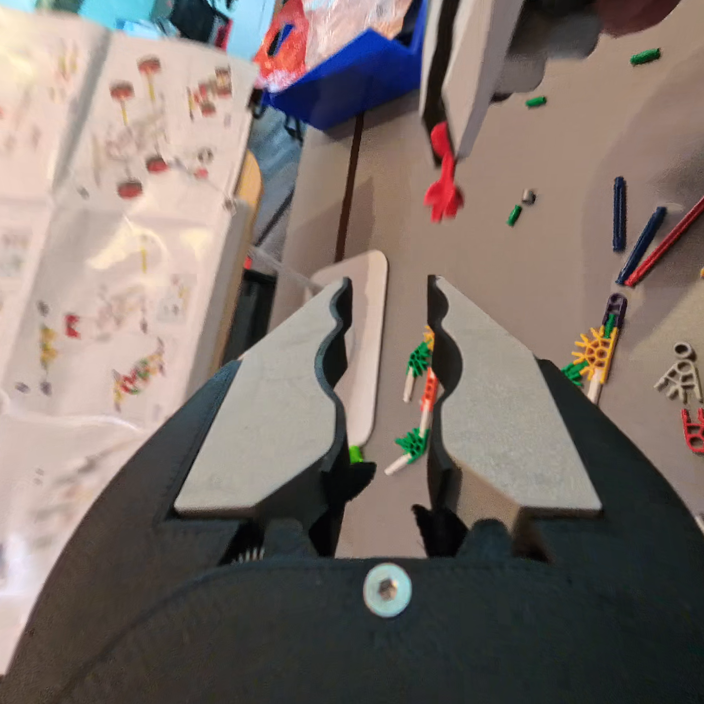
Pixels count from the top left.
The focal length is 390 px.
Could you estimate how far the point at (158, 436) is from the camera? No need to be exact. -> That's 8 centimeters.
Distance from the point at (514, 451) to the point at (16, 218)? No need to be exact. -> Best guess: 47 centimeters.
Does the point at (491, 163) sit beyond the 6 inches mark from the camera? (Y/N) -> Y
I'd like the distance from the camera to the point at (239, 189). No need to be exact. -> I'd estimate 37 centimeters.
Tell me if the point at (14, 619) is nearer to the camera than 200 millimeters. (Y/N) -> N
